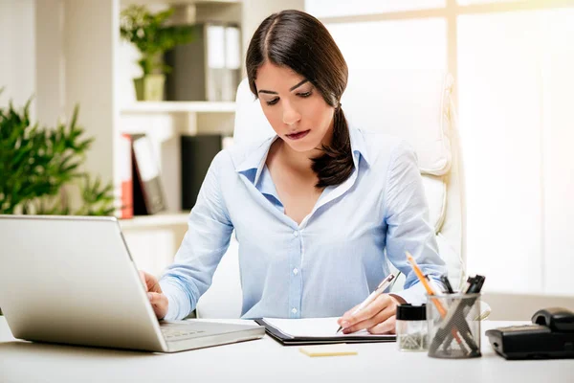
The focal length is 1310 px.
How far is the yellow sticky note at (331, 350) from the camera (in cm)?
183.2
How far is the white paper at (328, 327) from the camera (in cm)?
201.6
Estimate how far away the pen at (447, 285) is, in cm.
182.7
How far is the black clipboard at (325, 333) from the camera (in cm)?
190.5
